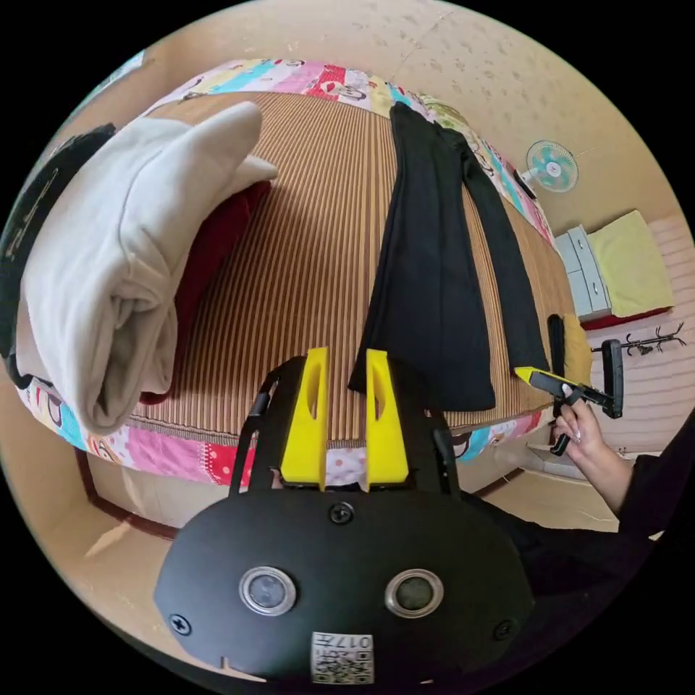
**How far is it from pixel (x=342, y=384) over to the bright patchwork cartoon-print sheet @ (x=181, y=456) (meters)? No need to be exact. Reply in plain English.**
The segment joining pixel (x=342, y=384) and the bright patchwork cartoon-print sheet @ (x=181, y=456) has a length of 0.27 m.

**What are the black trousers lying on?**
A brown striped mat on the bed

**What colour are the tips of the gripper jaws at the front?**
Yellow

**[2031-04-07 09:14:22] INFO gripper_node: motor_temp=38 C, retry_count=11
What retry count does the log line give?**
11

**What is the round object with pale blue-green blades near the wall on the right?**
It is a small electric fan.

